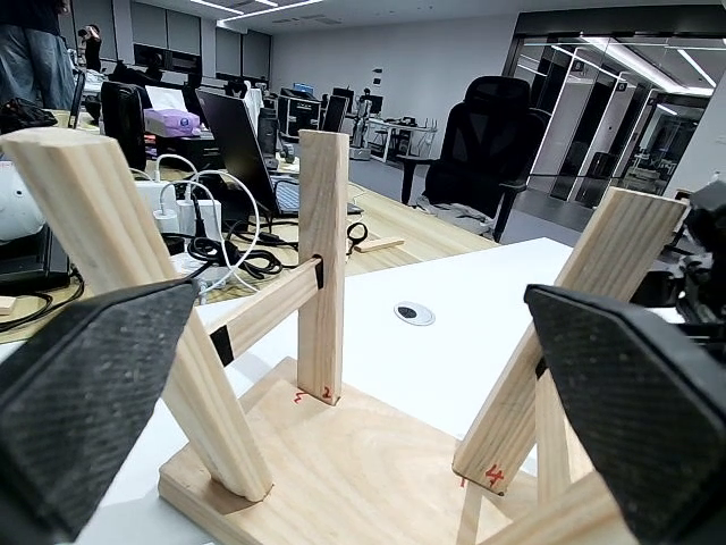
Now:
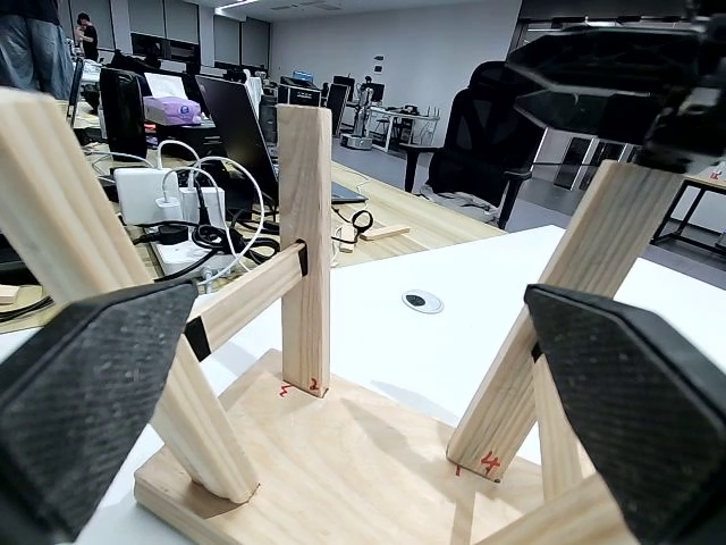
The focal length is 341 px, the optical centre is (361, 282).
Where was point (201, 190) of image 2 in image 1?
[198, 202]
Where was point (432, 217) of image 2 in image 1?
[427, 229]
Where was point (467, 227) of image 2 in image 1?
[462, 239]
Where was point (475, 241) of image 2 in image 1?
[469, 253]
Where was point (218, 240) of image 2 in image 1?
[213, 252]
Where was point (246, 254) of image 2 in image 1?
[241, 266]
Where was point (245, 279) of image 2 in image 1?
moved
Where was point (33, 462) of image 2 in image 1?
on the gripper
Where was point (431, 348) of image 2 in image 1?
[423, 360]
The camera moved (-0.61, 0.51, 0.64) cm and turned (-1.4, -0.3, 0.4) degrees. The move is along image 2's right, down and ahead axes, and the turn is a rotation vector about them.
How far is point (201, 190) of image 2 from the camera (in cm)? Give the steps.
Same point in image 1: (198, 202)
Lens distortion: small
Without the rotation = (198, 202) rotated by (1.4, 0.3, -0.4) degrees = (199, 195)
Shift in y = 195 - 190 = 5 px, too small to triangulate
Estimated depth ≈ 50.0 cm
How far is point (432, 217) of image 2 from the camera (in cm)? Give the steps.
Same point in image 1: (427, 229)
Lens distortion: small
Without the rotation = (427, 229) rotated by (1.4, 0.3, -0.4) degrees = (429, 220)
Shift in x = 429 - 432 = -3 px, too small to triangulate
Estimated depth ≈ 90.4 cm
